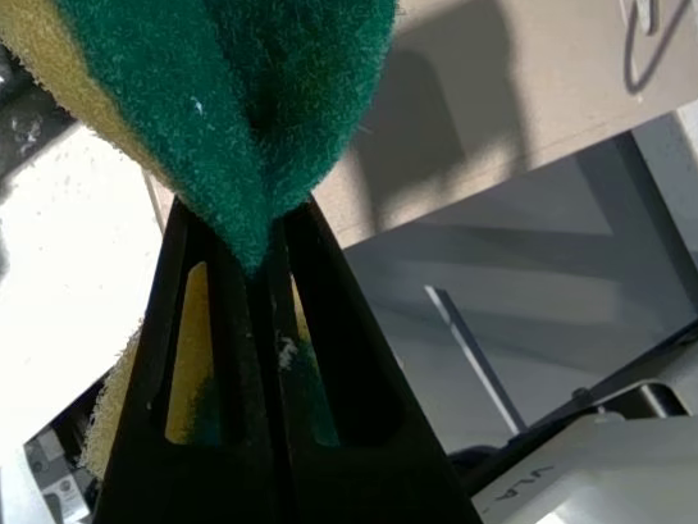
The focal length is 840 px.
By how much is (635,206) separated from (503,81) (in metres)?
0.26

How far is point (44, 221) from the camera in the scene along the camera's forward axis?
35.3cm

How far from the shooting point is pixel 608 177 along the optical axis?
25.91 inches

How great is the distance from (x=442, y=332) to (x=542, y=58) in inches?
21.60

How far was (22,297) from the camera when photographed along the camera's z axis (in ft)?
1.16

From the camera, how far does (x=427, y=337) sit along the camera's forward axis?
38.67 inches

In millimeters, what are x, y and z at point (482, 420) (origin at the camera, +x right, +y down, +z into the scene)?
(143, 179, 1004)

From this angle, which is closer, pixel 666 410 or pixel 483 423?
pixel 666 410

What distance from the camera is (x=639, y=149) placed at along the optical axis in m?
0.62

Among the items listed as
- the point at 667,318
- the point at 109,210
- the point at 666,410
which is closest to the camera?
the point at 109,210

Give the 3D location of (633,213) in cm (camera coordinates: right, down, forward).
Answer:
(20.3, -3.7, 66.8)

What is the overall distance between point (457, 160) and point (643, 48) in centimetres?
13.6

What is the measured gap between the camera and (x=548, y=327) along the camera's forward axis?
85.5 cm

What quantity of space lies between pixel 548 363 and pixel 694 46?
0.44 metres

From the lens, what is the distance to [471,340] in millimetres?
966

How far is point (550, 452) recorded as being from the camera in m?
0.50

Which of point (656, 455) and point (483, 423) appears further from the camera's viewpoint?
point (483, 423)
